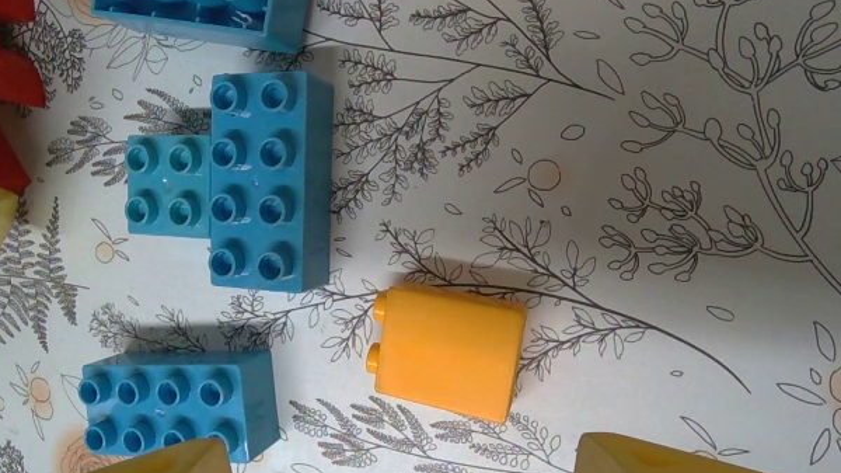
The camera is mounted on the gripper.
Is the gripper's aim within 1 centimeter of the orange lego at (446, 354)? No
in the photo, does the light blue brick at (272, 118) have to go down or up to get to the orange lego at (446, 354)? Down
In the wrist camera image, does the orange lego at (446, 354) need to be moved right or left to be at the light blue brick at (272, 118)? Left
